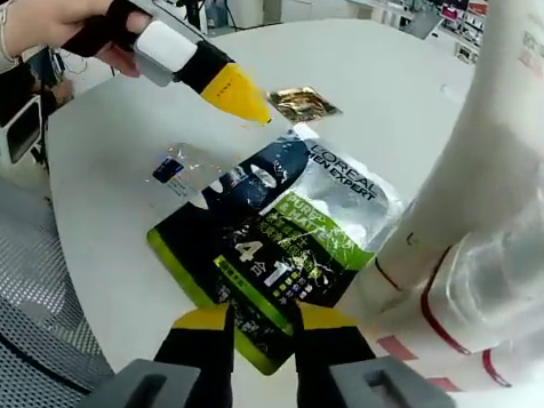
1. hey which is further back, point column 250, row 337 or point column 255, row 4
Point column 255, row 4 is more distant.
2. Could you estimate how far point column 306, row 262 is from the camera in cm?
Roughly 14 centimetres.
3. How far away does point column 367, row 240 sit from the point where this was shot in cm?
Depth: 15 centimetres.
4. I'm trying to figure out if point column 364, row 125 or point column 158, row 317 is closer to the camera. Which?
That's point column 158, row 317.
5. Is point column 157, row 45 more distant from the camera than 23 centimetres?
no
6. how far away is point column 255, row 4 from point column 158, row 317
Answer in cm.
Around 382 centimetres, point to point.
